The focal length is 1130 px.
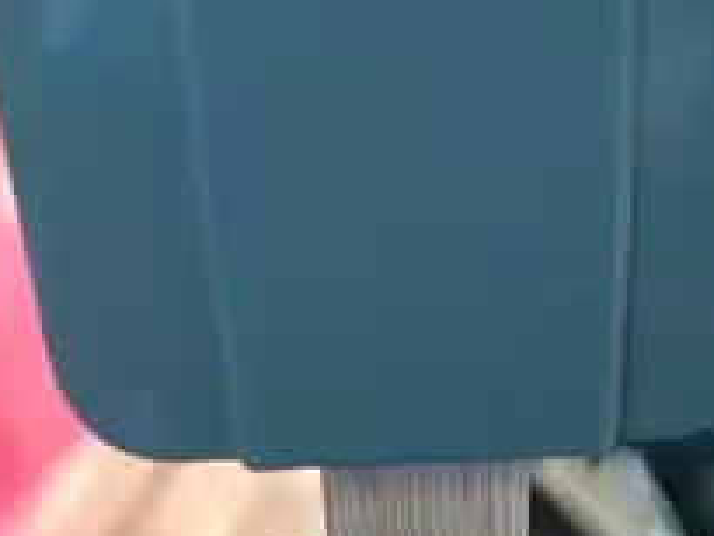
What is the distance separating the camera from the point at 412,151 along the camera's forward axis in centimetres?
8.0

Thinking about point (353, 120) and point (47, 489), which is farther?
point (47, 489)

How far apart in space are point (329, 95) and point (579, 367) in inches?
1.07

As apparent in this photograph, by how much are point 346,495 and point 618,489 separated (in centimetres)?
69.8

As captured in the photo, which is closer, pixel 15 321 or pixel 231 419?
pixel 231 419

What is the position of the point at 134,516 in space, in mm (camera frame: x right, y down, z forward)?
(-88, 98, 434)

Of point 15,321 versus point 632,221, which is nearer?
point 632,221

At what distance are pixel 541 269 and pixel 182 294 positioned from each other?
2.6 centimetres

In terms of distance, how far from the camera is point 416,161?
8.1cm

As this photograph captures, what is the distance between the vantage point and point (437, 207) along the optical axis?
0.267ft

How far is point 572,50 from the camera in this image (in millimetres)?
79

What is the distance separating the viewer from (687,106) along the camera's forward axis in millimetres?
81

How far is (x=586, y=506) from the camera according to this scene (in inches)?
27.64

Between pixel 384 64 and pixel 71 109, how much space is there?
2.2 cm

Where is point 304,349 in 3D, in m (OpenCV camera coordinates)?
(-0.004, 0.006, 0.084)

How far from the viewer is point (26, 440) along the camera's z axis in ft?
1.365

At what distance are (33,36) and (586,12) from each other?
0.123ft

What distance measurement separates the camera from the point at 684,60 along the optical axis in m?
0.080

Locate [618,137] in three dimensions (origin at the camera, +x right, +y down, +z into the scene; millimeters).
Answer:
(18, -9, 81)

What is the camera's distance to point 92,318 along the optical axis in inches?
3.33
